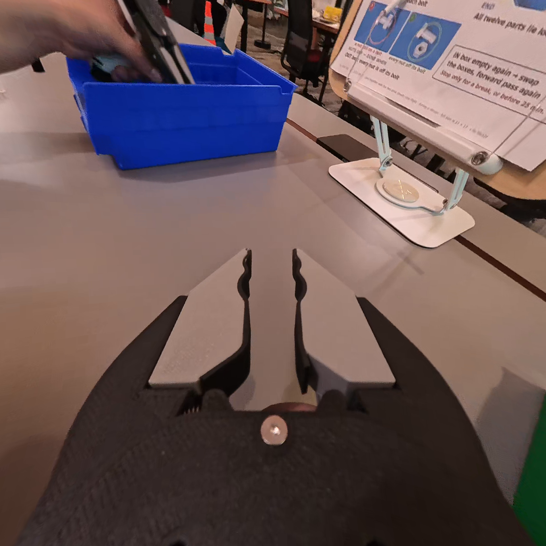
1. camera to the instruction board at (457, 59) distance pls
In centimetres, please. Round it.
23 centimetres
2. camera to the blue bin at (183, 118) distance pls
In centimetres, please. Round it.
31 centimetres
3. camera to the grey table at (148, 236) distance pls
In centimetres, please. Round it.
26 centimetres
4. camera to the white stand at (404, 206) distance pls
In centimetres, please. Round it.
37 centimetres
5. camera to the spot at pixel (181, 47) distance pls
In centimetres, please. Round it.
40 centimetres
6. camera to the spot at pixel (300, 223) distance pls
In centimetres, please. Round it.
31 centimetres
